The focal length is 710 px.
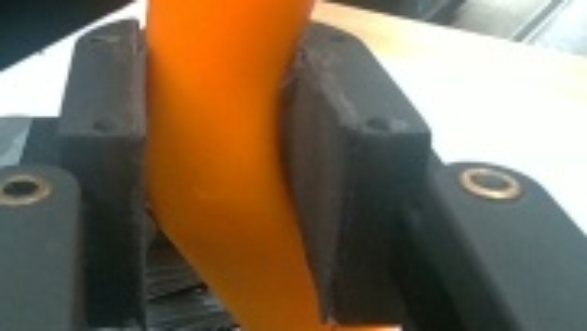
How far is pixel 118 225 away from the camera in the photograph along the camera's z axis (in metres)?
0.077

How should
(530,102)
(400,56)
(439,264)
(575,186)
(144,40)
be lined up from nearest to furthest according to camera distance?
(439,264)
(144,40)
(575,186)
(530,102)
(400,56)

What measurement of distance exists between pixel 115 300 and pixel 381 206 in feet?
0.106

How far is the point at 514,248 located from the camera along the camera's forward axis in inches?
2.74

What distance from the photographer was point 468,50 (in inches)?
21.69

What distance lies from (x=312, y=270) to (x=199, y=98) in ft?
0.086

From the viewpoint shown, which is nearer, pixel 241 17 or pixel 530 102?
pixel 241 17

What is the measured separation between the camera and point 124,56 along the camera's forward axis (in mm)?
91

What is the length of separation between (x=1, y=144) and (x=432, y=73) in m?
0.288

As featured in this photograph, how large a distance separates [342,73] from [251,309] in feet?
0.123

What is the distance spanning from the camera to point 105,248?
3.08 inches

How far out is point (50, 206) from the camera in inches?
2.67

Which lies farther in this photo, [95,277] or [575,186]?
[575,186]

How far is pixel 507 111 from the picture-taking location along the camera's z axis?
1.492ft

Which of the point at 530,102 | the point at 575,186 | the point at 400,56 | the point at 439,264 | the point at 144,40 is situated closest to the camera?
the point at 439,264

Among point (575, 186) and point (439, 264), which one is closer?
point (439, 264)

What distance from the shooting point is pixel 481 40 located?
562 millimetres

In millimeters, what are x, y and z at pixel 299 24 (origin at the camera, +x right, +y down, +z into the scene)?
(1, -18, 92)

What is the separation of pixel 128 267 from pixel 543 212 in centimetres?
4.4

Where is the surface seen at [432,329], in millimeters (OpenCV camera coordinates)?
(14, 17, 79)

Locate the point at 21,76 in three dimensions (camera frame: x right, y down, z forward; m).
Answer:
(-0.205, -0.066, 0.502)

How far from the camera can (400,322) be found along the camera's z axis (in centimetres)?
9.1
